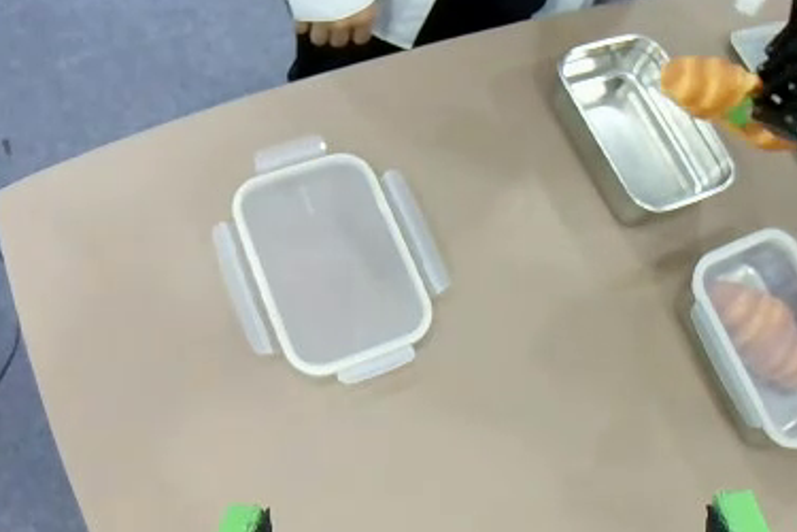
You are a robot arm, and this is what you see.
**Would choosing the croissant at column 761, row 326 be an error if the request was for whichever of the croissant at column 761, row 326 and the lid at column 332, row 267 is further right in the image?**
no

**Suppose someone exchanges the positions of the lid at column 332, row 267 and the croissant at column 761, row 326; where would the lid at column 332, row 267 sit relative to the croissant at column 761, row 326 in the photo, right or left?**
right

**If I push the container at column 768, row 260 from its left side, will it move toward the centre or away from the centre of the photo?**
away from the centre

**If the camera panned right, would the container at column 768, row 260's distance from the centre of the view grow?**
no

